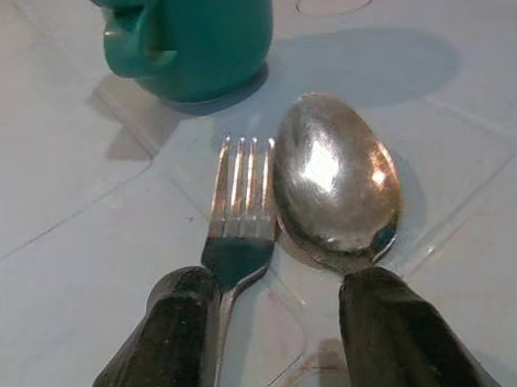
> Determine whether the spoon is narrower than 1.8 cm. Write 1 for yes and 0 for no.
0
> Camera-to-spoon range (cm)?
12.8
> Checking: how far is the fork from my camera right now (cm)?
14.5
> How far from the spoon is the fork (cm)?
3.3
